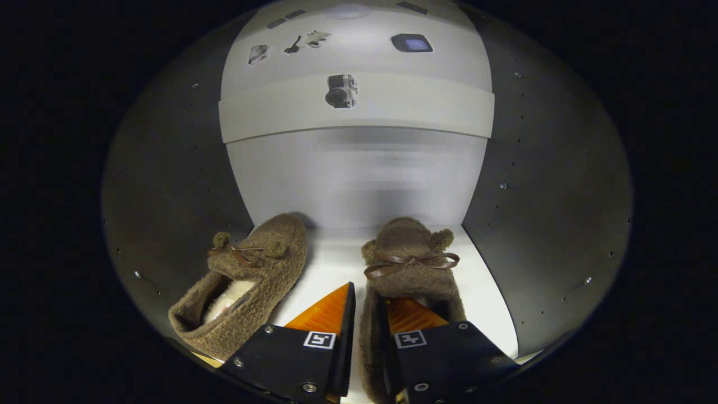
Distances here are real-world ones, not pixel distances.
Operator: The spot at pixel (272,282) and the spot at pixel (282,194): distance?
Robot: 0.14 metres
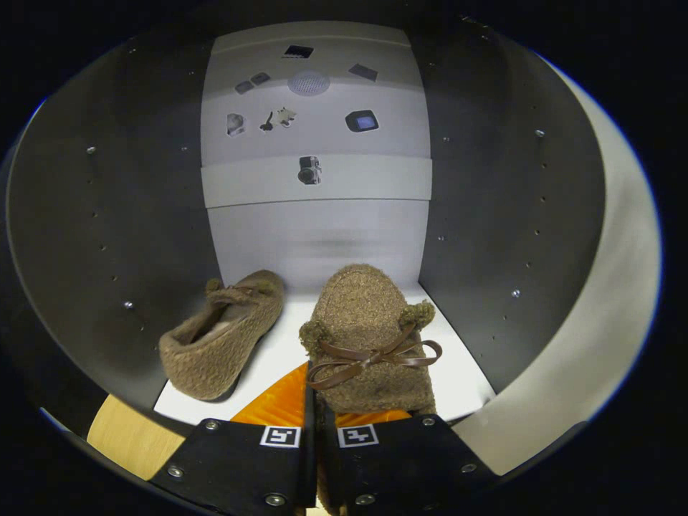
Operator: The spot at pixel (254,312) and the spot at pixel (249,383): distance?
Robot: 0.09 metres
